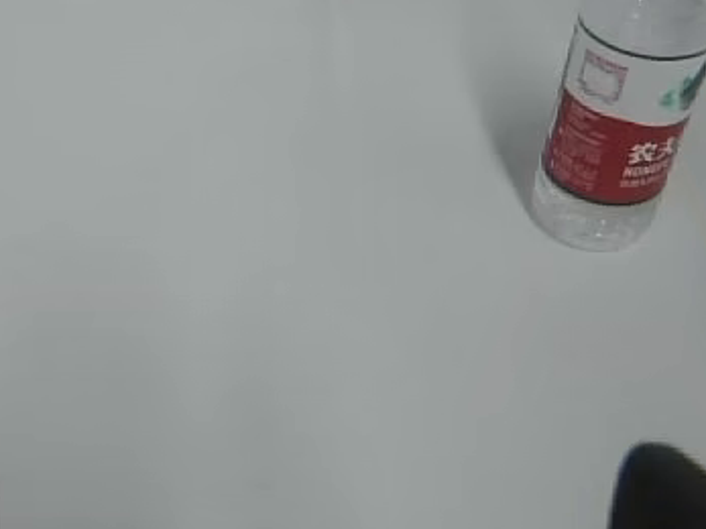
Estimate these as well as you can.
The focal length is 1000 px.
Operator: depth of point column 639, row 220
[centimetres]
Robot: ~51.1 cm
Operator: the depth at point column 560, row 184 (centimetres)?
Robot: ~50.1 cm
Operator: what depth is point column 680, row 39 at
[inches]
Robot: ~17.0 in
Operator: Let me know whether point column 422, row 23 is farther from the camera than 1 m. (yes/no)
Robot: No
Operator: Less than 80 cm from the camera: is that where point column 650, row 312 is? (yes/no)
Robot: Yes
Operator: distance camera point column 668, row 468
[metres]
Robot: ~0.112 m
